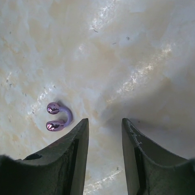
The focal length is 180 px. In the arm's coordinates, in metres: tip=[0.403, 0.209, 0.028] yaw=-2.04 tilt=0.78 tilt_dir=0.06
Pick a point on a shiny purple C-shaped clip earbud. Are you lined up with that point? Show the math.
Shiny purple C-shaped clip earbud: at (67, 114)
Where the gripper would land if it went straight down: (111, 118)
Offset right in the image ~ -0.049 m
Offset up in the image ~ -0.003 m
Image right, in the arm's axes = (cos(yaw), sin(yaw)) = (cos(-2.04), sin(-2.04)) = (-0.452, -0.892)
Image up, in the arm's axes = (-sin(yaw), cos(yaw)) = (0.892, -0.452)
Move = offset right * image right + offset up * image up = -0.049 * (-0.452, -0.892) + (-0.003) * (0.892, -0.452) = (0.019, 0.045) m
New position = tip + move = (0.403, 0.209) + (0.019, 0.045) = (0.422, 0.254) m
Distance to move = sqrt(0.019**2 + 0.045**2) = 0.049 m
Lined up (within 0.02 m)? 0.049 >= 0.02, so no
